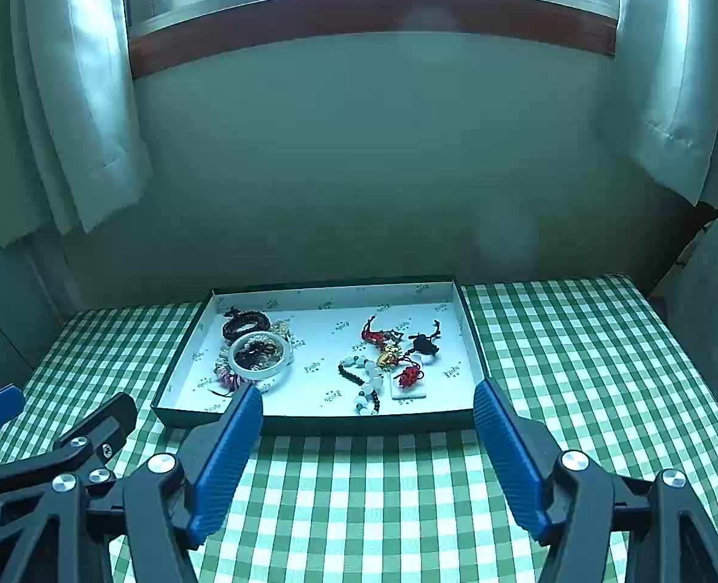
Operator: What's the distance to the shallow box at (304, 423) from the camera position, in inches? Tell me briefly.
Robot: 12.2 inches, roughly.
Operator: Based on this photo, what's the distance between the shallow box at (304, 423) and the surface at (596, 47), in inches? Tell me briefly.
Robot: It comes to 25.8 inches.
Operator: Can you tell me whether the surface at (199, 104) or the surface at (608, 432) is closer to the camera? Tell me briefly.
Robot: The surface at (608, 432) is nearer the lens.
